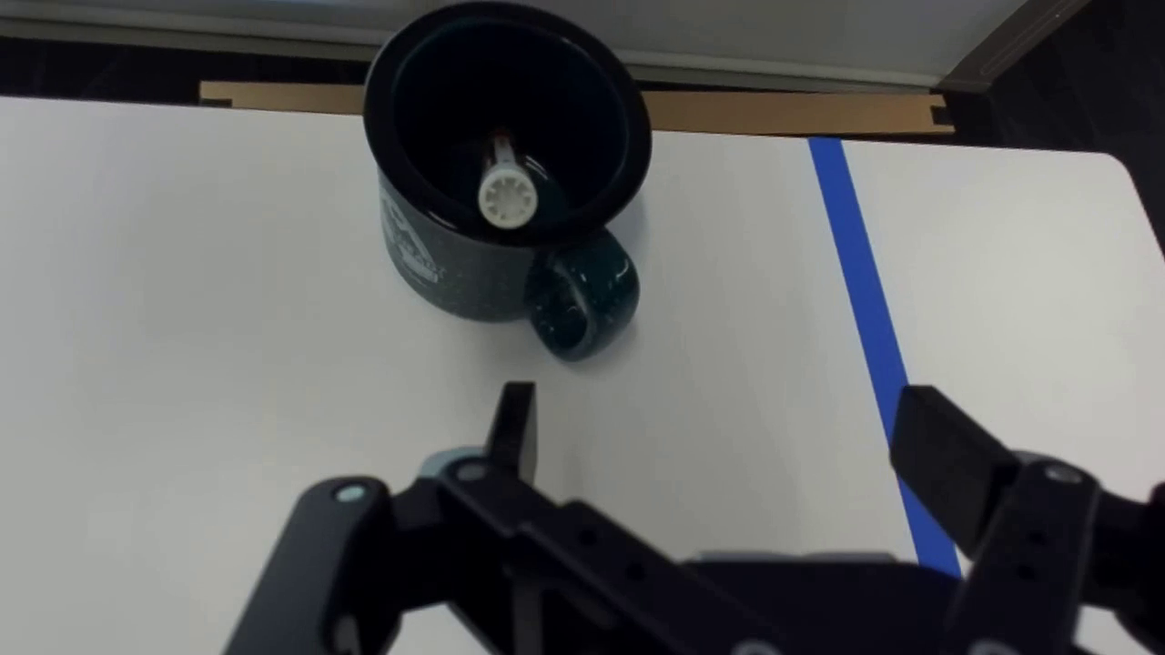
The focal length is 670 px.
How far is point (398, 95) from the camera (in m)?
0.23
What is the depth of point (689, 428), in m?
0.32
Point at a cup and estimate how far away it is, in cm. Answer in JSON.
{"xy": [491, 71], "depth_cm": 27.5}
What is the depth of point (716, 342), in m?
0.34
